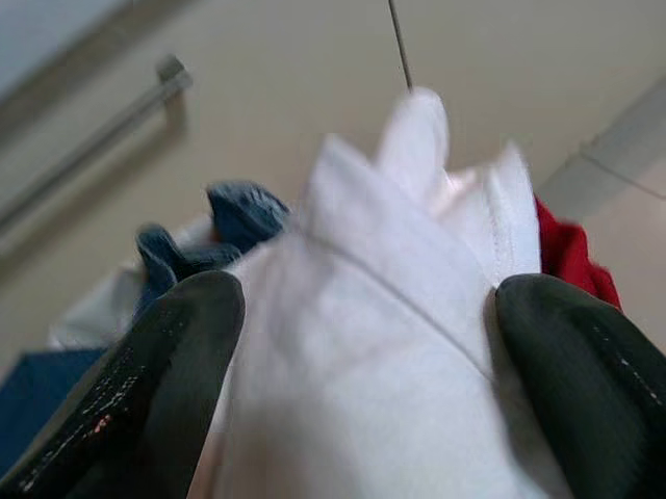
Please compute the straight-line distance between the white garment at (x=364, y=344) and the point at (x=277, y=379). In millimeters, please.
approx. 20 mm
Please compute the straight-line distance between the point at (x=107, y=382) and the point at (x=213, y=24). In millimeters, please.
approx. 291 mm
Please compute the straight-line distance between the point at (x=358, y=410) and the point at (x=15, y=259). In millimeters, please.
approx. 343 mm
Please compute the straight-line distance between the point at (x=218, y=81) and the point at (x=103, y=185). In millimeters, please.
approx. 117 mm
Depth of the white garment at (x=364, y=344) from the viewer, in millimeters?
approx. 86 mm
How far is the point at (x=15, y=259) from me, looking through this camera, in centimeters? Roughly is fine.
approx. 32 cm
